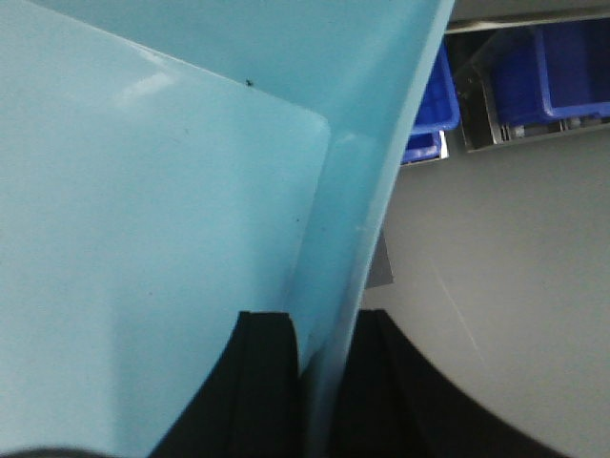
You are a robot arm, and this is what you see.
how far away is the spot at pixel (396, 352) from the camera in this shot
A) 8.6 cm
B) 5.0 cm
A)
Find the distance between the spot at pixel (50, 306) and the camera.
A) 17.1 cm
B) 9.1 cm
A)
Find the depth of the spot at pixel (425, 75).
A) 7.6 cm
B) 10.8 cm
B)
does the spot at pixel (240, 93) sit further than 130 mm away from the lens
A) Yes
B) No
A)
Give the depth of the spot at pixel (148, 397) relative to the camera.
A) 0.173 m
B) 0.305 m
A)
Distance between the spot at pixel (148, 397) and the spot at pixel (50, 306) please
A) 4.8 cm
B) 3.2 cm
A)
